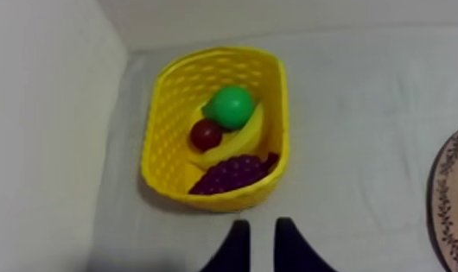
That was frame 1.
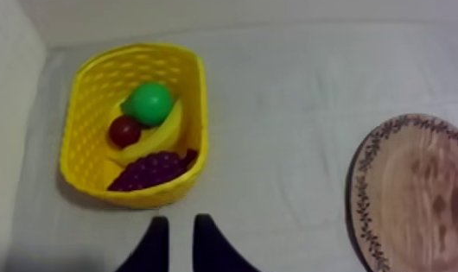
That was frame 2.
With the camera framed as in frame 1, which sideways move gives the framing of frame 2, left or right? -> right
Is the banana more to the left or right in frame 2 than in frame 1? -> left
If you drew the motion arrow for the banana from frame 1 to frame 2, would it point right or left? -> left
